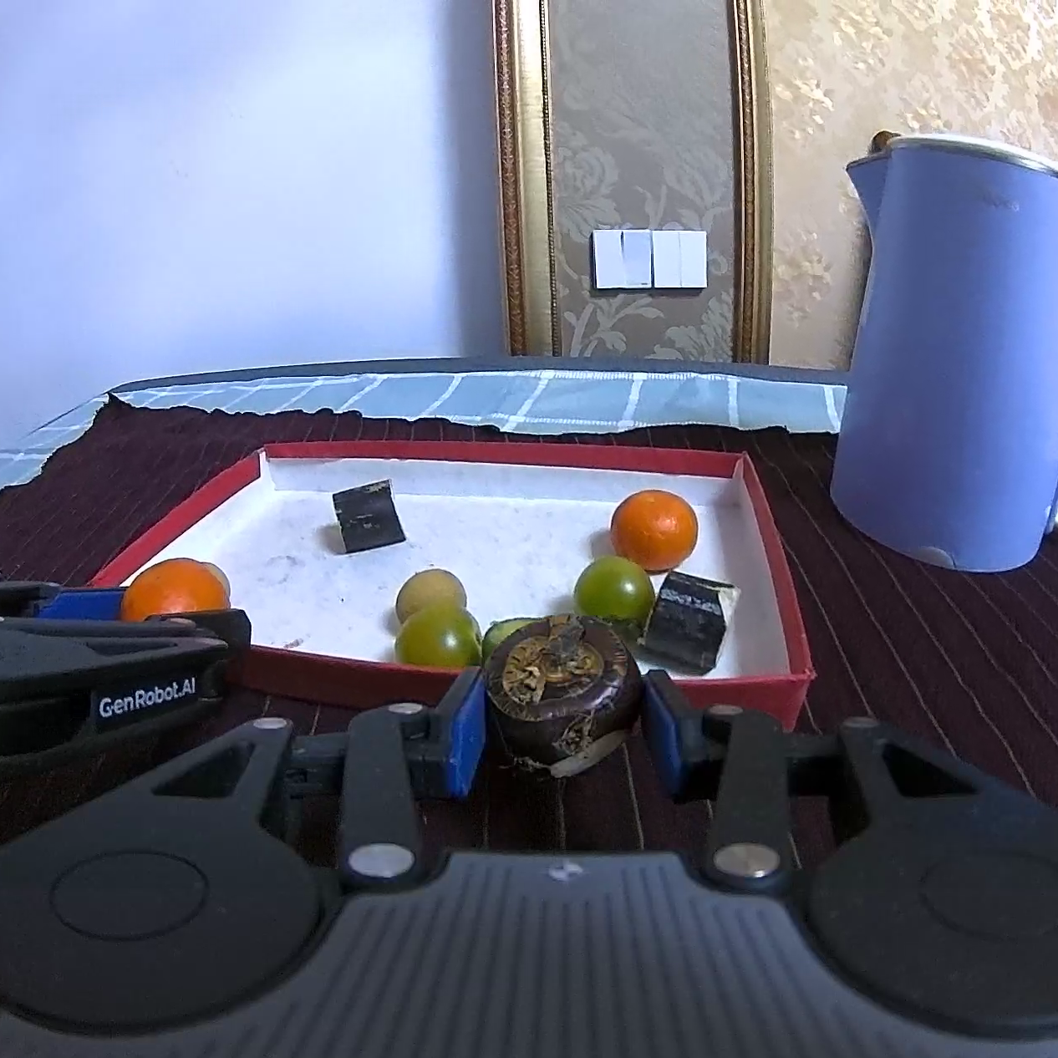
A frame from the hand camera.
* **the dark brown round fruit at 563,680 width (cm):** 3.4
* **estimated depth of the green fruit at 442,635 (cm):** 22.1
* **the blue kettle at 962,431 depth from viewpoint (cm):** 27.0
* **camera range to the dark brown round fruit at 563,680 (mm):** 132
